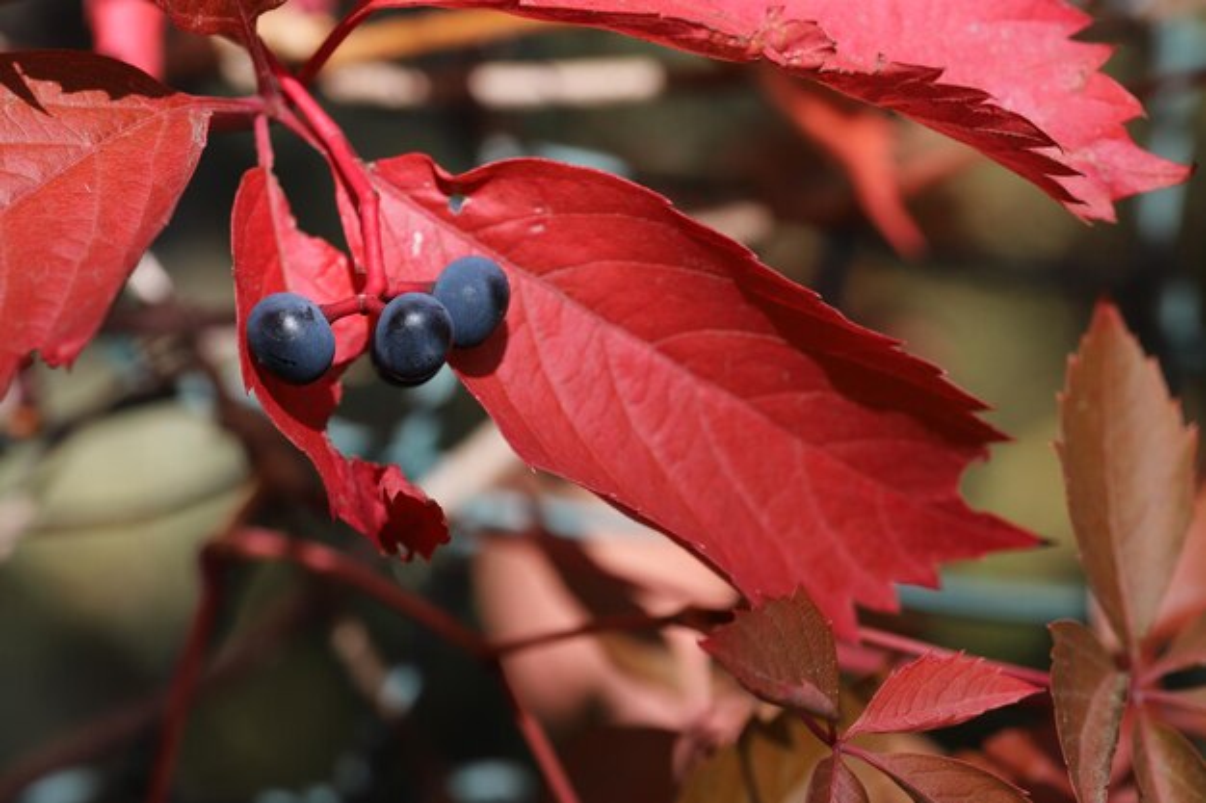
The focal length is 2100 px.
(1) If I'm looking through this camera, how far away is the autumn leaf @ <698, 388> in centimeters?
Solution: 17.0 centimeters
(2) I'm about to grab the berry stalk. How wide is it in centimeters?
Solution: 0.2 centimeters
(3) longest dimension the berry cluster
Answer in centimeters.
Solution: 1.9 centimeters
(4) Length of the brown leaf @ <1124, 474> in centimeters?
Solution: 2.9 centimeters
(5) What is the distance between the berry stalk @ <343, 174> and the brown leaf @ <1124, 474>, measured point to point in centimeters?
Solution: 7.3 centimeters
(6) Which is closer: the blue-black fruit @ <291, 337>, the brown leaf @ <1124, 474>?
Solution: The blue-black fruit
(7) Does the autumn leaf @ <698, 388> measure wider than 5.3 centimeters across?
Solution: Nope
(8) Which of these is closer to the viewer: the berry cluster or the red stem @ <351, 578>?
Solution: The berry cluster
